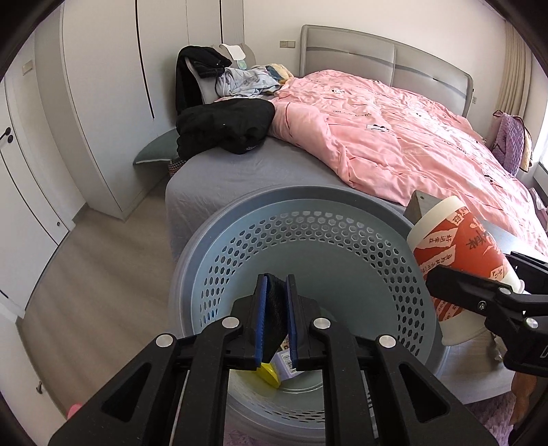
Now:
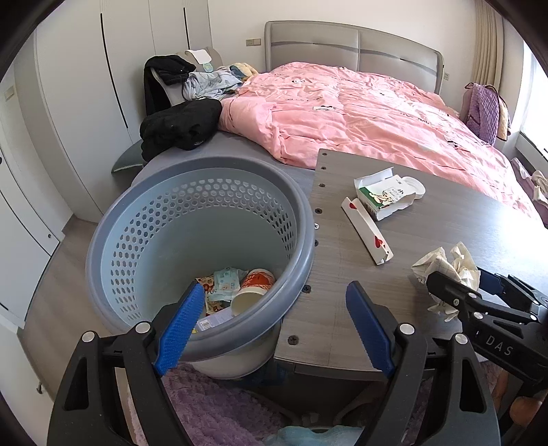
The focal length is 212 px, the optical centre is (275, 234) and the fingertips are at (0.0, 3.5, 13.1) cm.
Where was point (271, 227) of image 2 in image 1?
[369, 266]
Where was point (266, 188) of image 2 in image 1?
[377, 228]
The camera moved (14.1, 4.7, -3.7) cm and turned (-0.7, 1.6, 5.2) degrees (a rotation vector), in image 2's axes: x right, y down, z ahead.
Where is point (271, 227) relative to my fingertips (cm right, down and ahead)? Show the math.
In image 1: (369, 266)
Lens distortion: too large to triangulate
Depth ≈ 30.9 cm
Right of the camera = (x - centre x) × depth / focal length = (271 - 275) × 30.9 / 212 = -0.6 cm
Down from the camera = (y - centre y) × depth / focal length = (227 - 234) × 30.9 / 212 = -1.0 cm
From the fingertips = (right, down, depth) - fingertips = (-0.6, -1.0, 30.9) - (0.0, 3.5, 13.1) = (-0.6, -4.5, 17.8) cm
Between the fingers? no
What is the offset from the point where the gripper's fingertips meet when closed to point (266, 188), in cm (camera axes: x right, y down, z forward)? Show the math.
In image 1: (377, 228)
Lens distortion: too large to triangulate
Depth ≈ 27.2 cm
Right of the camera = (x - centre x) × depth / focal length = (266 - 275) × 27.2 / 212 = -1.2 cm
Down from the camera = (y - centre y) × depth / focal length = (188 - 234) × 27.2 / 212 = -5.9 cm
From the fingertips = (right, down, depth) - fingertips = (-1.2, -5.9, 27.2) - (0.0, 3.5, 13.1) = (-1.2, -9.4, 14.1) cm
Between the fingers? no
